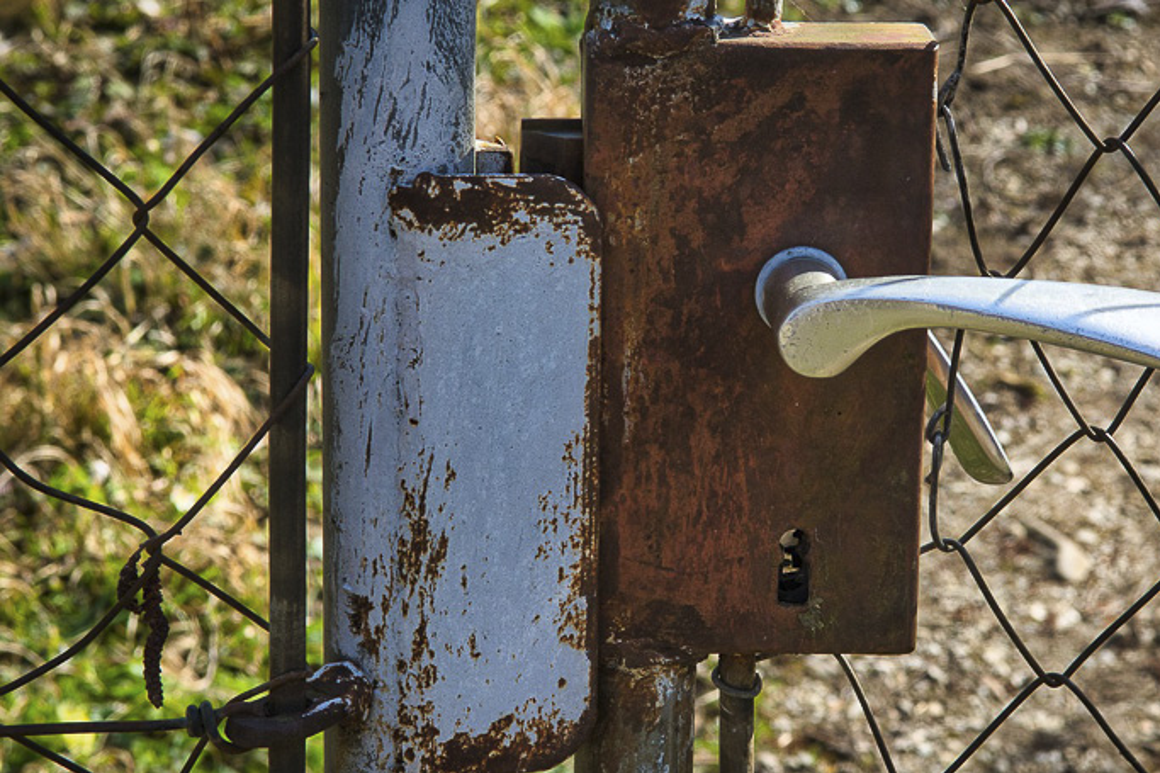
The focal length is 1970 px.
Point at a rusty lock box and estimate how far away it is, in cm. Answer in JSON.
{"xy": [712, 374], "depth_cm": 57.3}
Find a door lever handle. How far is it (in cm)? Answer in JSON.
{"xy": [970, 303], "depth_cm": 50.6}
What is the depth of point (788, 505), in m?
0.585
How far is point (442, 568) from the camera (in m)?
0.559
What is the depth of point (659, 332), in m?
0.570
